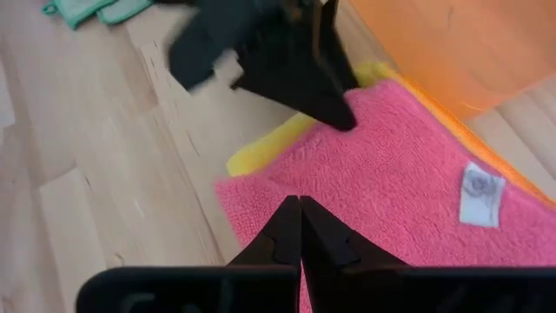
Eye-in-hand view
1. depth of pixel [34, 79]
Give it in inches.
11.6in
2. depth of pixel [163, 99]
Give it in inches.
10.7in
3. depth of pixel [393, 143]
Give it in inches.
7.3in
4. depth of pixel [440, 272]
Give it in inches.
1.4in
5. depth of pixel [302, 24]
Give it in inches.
5.6in
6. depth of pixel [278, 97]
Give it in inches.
6.9in
